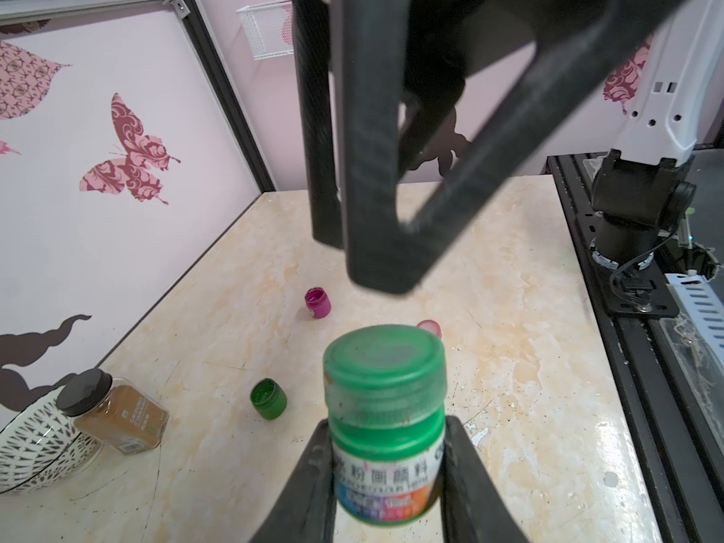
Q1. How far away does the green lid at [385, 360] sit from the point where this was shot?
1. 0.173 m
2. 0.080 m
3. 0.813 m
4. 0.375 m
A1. 2. 0.080 m

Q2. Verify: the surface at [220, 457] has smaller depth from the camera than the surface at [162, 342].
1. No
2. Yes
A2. 2. Yes

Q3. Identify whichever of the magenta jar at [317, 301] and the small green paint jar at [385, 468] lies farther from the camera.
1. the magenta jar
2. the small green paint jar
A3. 1. the magenta jar

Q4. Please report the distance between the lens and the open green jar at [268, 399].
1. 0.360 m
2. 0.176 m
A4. 1. 0.360 m

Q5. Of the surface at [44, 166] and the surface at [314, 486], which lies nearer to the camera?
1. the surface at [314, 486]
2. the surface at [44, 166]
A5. 1. the surface at [314, 486]

